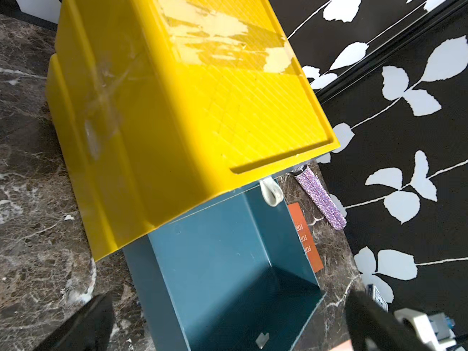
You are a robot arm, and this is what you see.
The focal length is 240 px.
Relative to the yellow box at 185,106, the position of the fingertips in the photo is lower.
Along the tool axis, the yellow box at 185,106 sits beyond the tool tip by 6.3 centimeters.
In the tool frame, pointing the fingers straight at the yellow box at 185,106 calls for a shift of 2.1 centimeters left and 5.8 centimeters up.
